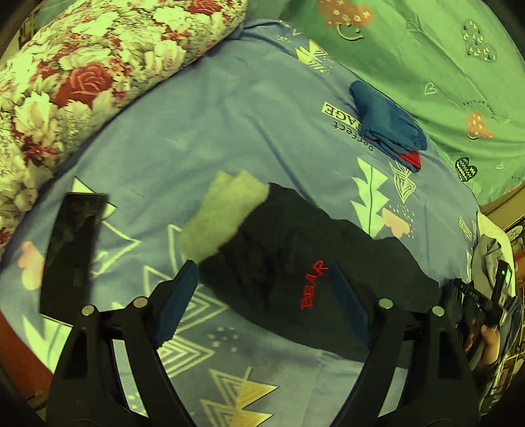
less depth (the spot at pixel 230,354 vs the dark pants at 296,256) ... The spot at pixel 230,354
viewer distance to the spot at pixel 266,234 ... 19.6 cm
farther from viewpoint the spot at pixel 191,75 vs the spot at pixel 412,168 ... The spot at pixel 412,168
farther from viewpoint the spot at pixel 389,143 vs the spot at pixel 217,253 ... The spot at pixel 389,143
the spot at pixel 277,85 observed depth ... 33.3 cm
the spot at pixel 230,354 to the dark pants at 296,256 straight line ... 12.1 cm
